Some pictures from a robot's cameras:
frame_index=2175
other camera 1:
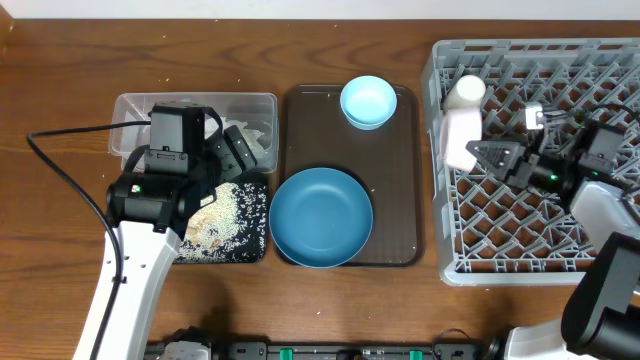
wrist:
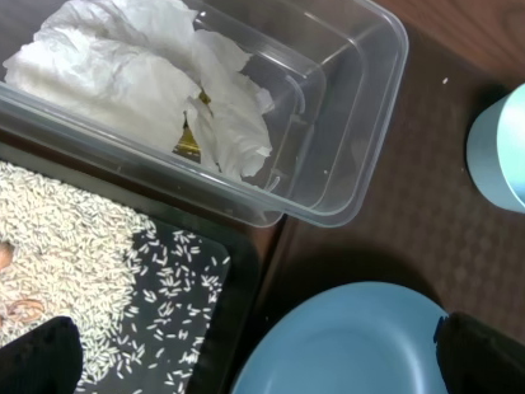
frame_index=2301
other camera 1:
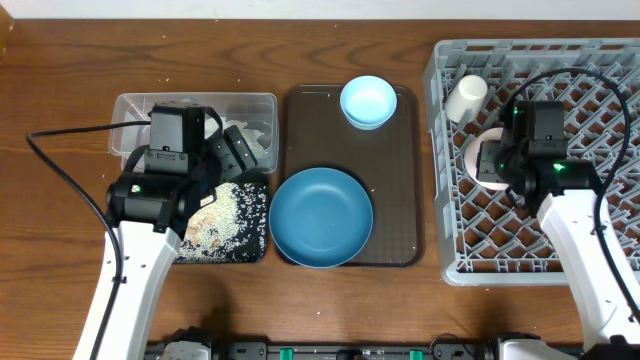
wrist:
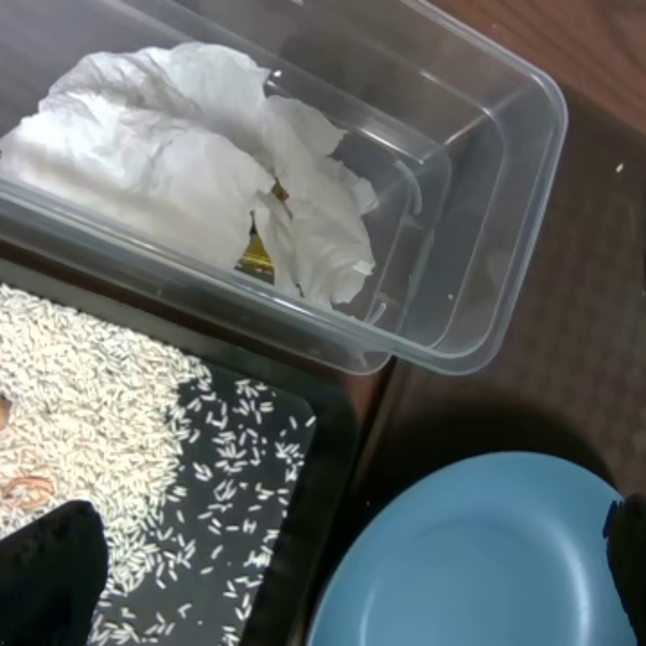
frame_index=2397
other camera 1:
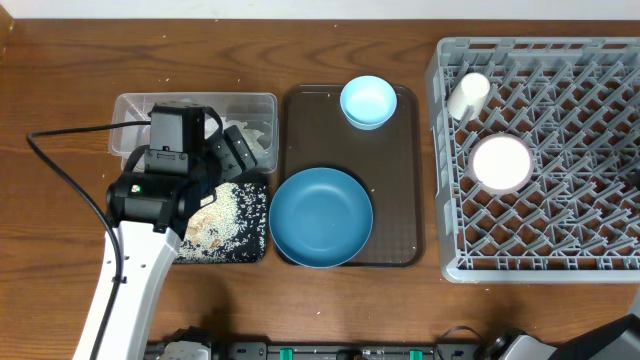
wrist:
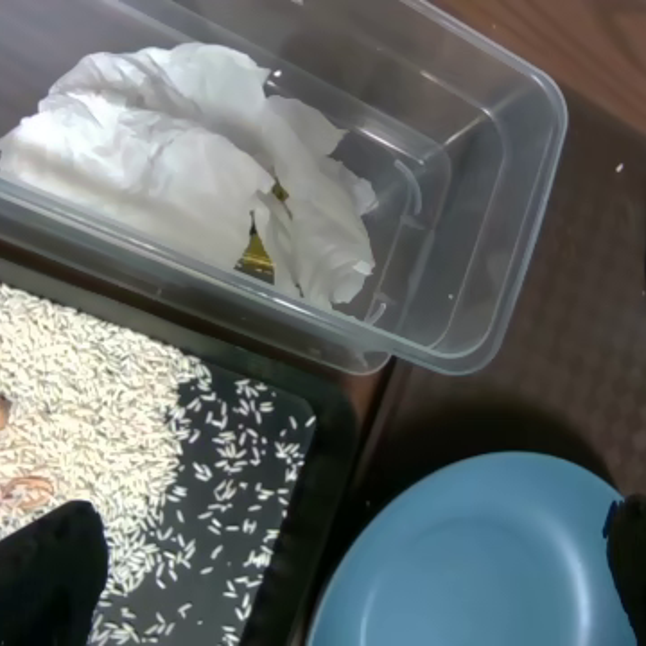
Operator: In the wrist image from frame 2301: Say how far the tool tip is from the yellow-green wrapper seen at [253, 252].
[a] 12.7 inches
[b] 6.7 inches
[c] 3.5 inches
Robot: [b] 6.7 inches
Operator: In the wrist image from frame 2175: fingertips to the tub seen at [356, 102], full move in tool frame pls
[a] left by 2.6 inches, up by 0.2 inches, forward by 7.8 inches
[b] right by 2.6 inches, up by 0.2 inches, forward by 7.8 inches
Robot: [b] right by 2.6 inches, up by 0.2 inches, forward by 7.8 inches
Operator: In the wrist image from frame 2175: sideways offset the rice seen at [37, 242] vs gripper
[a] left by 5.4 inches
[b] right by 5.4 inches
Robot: [a] left by 5.4 inches
